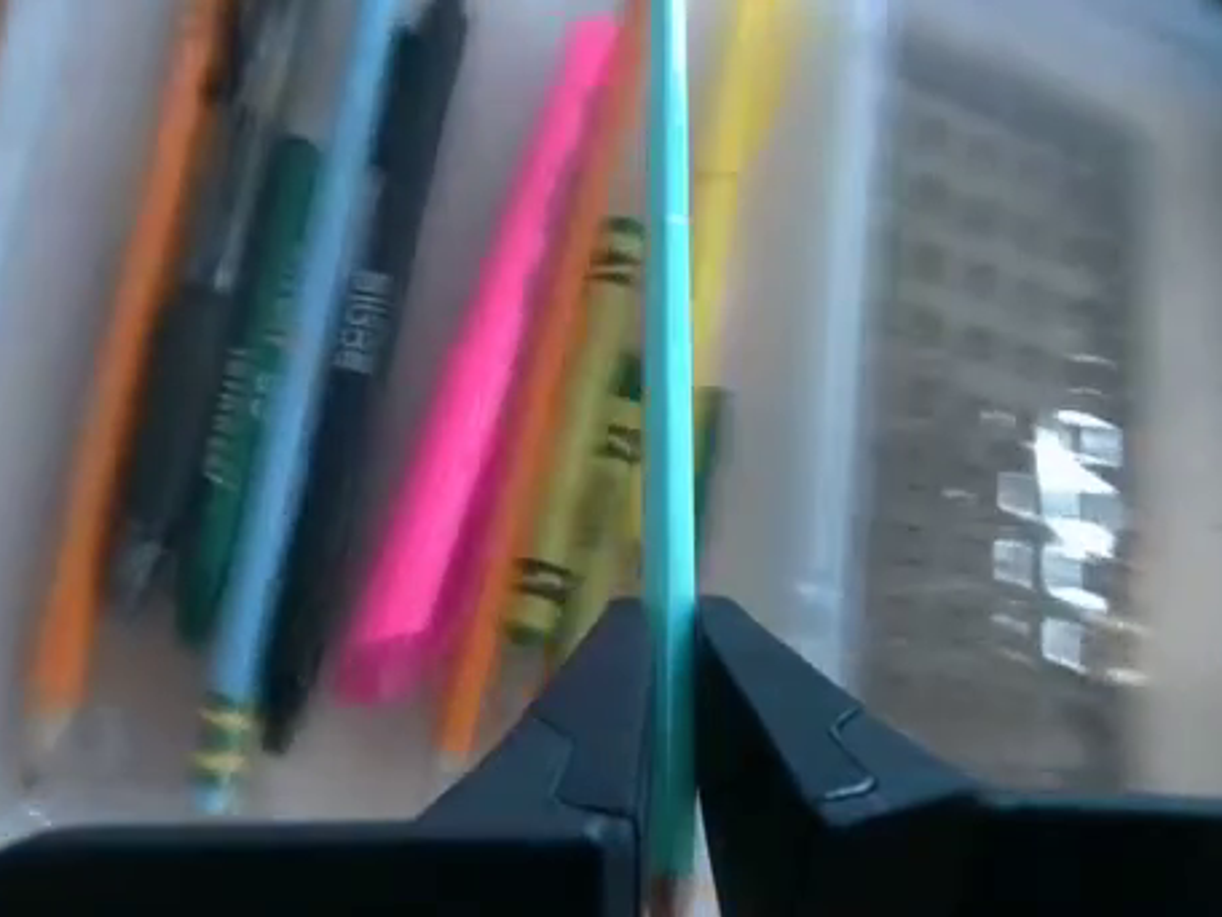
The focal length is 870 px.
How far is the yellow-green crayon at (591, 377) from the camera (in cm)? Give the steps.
True span ~ 8.9 cm
Edges: (529, 644), (629, 218)
Span in pixels = sqrt((629 - 529)**2 + (644 - 218)**2) = 438 px
Depth = focal length * true span / span in pixels = 870 * 8.9 / 438 = 17.7 cm
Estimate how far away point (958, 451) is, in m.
0.217
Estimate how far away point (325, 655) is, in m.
0.156
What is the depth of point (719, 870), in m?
0.080
